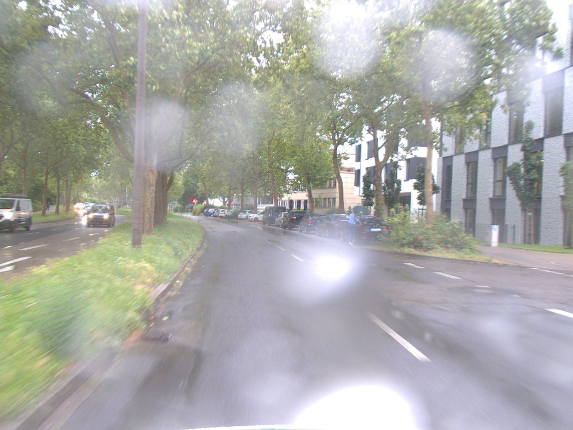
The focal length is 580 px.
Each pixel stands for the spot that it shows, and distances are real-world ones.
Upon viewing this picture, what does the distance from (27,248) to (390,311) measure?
15.3 metres

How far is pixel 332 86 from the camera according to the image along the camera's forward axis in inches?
1539

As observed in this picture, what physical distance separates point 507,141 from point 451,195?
8.57 m

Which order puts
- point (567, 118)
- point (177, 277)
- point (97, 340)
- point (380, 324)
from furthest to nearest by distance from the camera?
point (567, 118) > point (177, 277) > point (380, 324) > point (97, 340)

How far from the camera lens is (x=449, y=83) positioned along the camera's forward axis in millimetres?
27859

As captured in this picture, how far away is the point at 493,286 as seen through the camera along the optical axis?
41.8ft

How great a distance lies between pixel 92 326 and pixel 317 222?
3560cm

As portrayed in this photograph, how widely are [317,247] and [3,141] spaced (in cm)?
2559

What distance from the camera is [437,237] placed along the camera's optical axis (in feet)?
77.1

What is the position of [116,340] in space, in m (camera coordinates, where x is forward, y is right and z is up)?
(6.35, -1.87, -1.32)

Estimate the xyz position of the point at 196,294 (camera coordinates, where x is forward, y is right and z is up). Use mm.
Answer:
(10674, -1657, -1403)

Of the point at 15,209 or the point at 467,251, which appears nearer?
the point at 467,251

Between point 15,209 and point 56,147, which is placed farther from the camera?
point 56,147

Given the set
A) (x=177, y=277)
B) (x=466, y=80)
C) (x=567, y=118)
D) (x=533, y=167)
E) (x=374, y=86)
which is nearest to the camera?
(x=177, y=277)

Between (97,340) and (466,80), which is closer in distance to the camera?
(97,340)

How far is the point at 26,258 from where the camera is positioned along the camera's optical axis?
1608 centimetres

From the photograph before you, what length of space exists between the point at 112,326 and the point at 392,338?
11.1 ft

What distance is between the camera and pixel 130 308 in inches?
289

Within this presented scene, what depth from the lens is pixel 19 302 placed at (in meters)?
6.44

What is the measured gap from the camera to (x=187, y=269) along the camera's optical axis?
14805mm

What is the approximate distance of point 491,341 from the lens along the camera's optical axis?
7179 mm

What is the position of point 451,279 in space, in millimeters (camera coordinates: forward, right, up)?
(14050, 3986, -1490)

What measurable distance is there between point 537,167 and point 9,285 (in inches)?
1185
